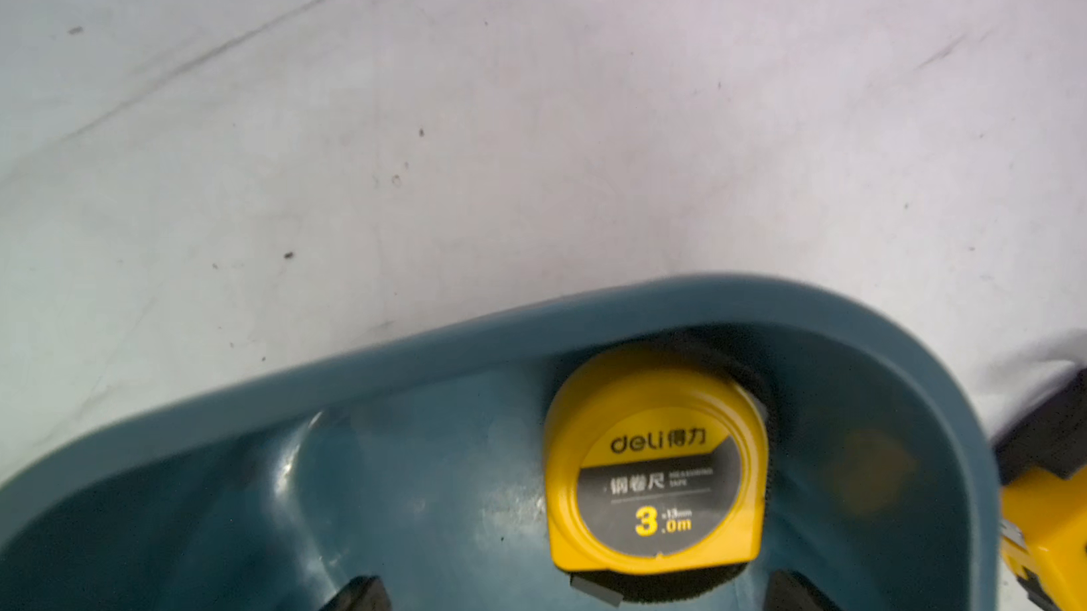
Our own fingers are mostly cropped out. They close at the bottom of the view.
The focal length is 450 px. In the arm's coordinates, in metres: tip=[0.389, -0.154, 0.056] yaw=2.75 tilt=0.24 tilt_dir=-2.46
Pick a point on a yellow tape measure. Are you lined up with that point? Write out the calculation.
Yellow tape measure: pixel (656, 464)
Where the gripper would land: (554, 557)
Error right in the image ≈ 0.022 m
Error up in the image ≈ 0.023 m
Image right, in the arm's axes = (cos(yaw), sin(yaw)) = (cos(2.75), sin(2.75)) = (-0.924, 0.382)
Image up, in the arm's axes = (-sin(yaw), cos(yaw)) = (-0.382, -0.924)
Move = error right * image right + error up * image up = 0.022 * (-0.924, 0.382) + 0.023 * (-0.382, -0.924) = (-0.029, -0.013) m
Goal = tip + move = (0.389, -0.154) + (-0.029, -0.013) = (0.360, -0.167) m
Distance to move = sqrt((-0.029)^2 + (-0.013)^2) = 0.032 m
Lined up (within 0.02 m)? 0.032 >= 0.02, so no
